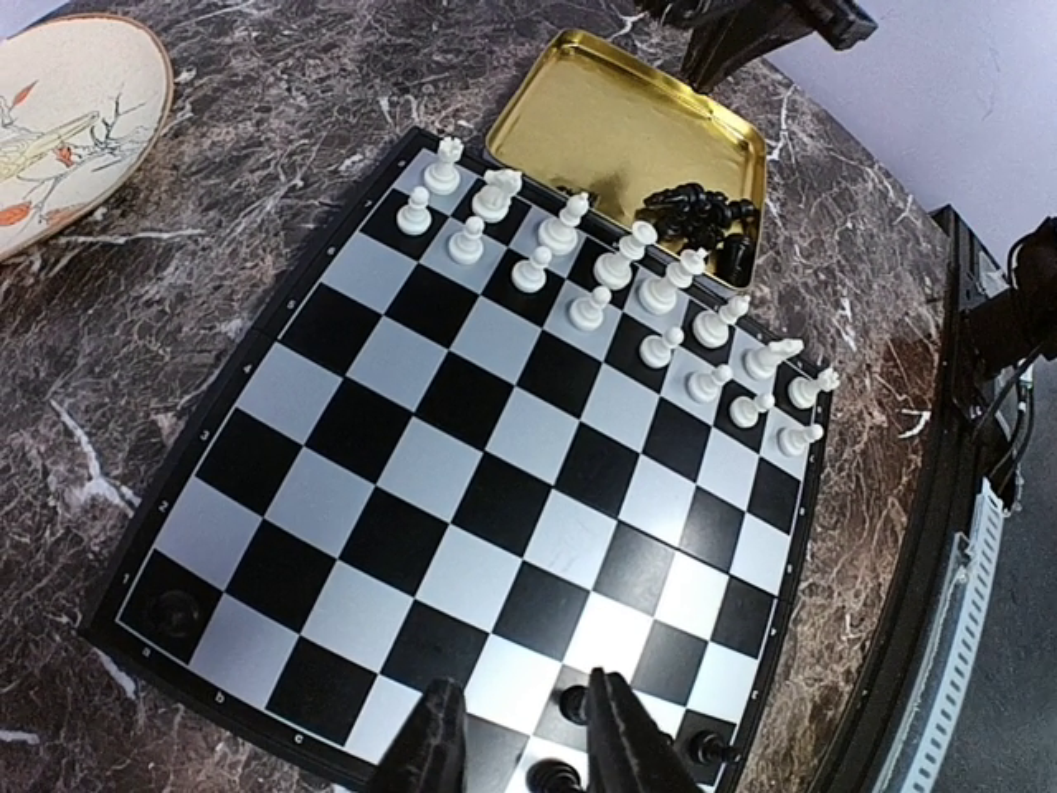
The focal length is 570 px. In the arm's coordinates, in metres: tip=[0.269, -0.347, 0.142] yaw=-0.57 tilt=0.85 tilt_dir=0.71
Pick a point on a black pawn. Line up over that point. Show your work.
Black pawn: at (174, 612)
Spot straight below the gripper: (431, 657)
Error right in the picture ~ -0.096 m
Error up in the picture ~ 0.009 m
Picture right, in the arm's axes = (cos(yaw), sin(yaw)) = (cos(-0.57), sin(-0.57)) = (0.842, -0.540)
Picture up, in the arm's axes = (-sin(yaw), cos(yaw)) = (0.540, 0.842)
Move = error right * picture right + error up * picture up = -0.096 * (0.842, -0.540) + 0.009 * (0.540, 0.842) = (-0.076, 0.059) m
New position = tip + move = (0.269, -0.347) + (-0.076, 0.059) = (0.193, -0.288) m
Length of the move = sqrt((-0.076)**2 + 0.059**2) = 0.096 m
Lined up before moving (within 0.02 m)? 0.096 >= 0.02, so no
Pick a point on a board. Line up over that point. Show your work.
Board: at (423, 483)
Spot straight below the gripper: (431, 657)
Error right in the picture ~ -0.004 m
Error up in the picture ~ 0.066 m
Picture right, in the arm's axes = (cos(yaw), sin(yaw)) = (cos(-0.57), sin(-0.57)) = (0.842, -0.540)
Picture up, in the arm's axes = (-sin(yaw), cos(yaw)) = (0.540, 0.842)
Move = error right * picture right + error up * picture up = -0.004 * (0.842, -0.540) + 0.066 * (0.540, 0.842) = (0.032, 0.058) m
New position = tip + move = (0.269, -0.347) + (0.032, 0.058) = (0.301, -0.289) m
Length of the move = sqrt(0.032**2 + 0.058**2) = 0.066 m
Lined up before moving (within 0.02 m)? 0.066 >= 0.02, so no
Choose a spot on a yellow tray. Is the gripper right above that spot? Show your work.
Yellow tray: at (597, 123)
Spot straight below the gripper: (431, 657)
Error right in the picture ~ 0.093 m
Error up in the picture ~ 0.308 m
Picture right, in the arm's axes = (cos(yaw), sin(yaw)) = (cos(-0.57), sin(-0.57)) = (0.842, -0.540)
Picture up, in the arm's axes = (-sin(yaw), cos(yaw)) = (0.540, 0.842)
Move = error right * picture right + error up * picture up = 0.093 * (0.842, -0.540) + 0.308 * (0.540, 0.842) = (0.245, 0.209) m
New position = tip + move = (0.269, -0.347) + (0.245, 0.209) = (0.514, -0.138) m
Length of the move = sqrt(0.245**2 + 0.209**2) = 0.322 m
Lined up (within 0.02 m)? 0.322 >= 0.02, so no
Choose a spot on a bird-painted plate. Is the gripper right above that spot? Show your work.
Bird-painted plate: at (86, 81)
Spot straight below the gripper: (431, 657)
Error right in the picture ~ -0.230 m
Error up in the picture ~ 0.278 m
Picture right, in the arm's axes = (cos(yaw), sin(yaw)) = (cos(-0.57), sin(-0.57)) = (0.842, -0.540)
Picture up, in the arm's axes = (-sin(yaw), cos(yaw)) = (0.540, 0.842)
Move = error right * picture right + error up * picture up = -0.230 * (0.842, -0.540) + 0.278 * (0.540, 0.842) = (-0.044, 0.358) m
New position = tip + move = (0.269, -0.347) + (-0.044, 0.358) = (0.225, 0.011) m
Length of the move = sqrt((-0.044)**2 + 0.358**2) = 0.361 m
Lined up (within 0.02 m)? 0.361 >= 0.02, so no
